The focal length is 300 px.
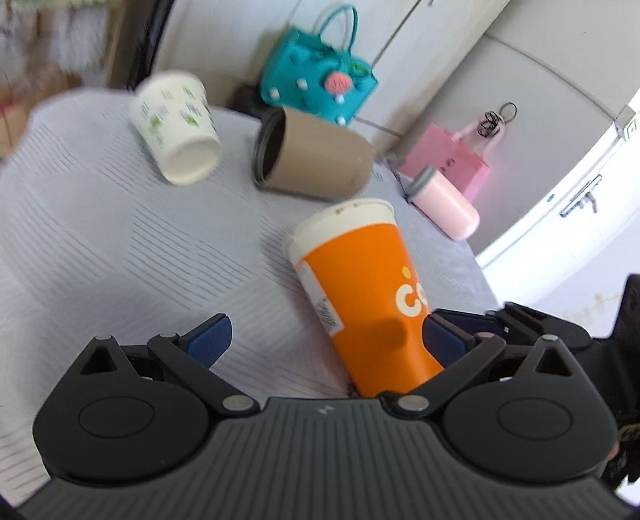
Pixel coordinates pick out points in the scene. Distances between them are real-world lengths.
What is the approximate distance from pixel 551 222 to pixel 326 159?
958 millimetres

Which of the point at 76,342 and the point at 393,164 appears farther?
the point at 393,164

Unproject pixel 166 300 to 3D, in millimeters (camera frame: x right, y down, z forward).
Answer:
(-94, 32, 159)

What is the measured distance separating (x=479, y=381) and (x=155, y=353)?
0.317ft

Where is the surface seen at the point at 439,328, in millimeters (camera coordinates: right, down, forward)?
(50, 35, 119)

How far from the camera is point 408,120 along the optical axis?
116.8 cm

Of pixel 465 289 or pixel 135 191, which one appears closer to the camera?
pixel 135 191

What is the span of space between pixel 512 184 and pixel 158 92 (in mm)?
964

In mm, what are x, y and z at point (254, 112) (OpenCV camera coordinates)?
(-185, -361, 724)

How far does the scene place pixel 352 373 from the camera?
0.575ft

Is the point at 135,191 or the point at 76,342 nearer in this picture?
the point at 76,342

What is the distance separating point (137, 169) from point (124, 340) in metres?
0.139

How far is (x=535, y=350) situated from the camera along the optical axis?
0.241 ft

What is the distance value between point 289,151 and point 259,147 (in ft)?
0.207

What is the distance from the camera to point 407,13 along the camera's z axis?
0.740 m

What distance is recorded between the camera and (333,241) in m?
0.174

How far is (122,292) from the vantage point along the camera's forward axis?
0.476 ft

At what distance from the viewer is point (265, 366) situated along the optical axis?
0.551 ft

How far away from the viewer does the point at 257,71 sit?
79.9 centimetres

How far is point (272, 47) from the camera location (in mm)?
745

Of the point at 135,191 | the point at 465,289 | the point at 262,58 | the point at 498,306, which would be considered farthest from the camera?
the point at 262,58

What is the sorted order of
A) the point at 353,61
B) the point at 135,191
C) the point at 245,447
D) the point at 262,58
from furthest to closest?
the point at 262,58 > the point at 353,61 > the point at 135,191 > the point at 245,447

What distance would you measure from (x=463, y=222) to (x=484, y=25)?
104.4cm
